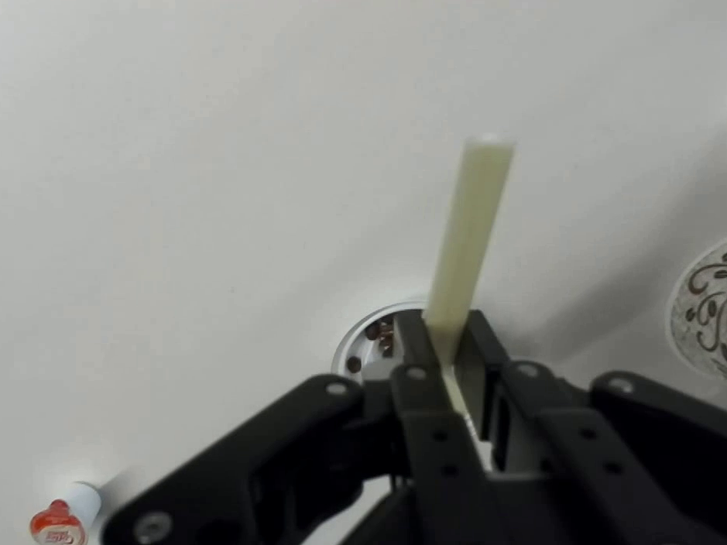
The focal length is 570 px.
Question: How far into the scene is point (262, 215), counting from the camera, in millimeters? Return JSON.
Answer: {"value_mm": 295}

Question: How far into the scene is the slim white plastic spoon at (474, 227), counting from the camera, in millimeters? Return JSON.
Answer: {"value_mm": 148}

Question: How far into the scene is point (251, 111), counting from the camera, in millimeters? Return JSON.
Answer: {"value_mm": 275}

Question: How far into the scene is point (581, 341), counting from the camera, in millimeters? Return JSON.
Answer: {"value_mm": 317}

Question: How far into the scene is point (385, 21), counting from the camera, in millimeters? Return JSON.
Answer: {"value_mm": 259}

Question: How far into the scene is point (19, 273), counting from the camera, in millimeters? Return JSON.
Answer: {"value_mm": 309}

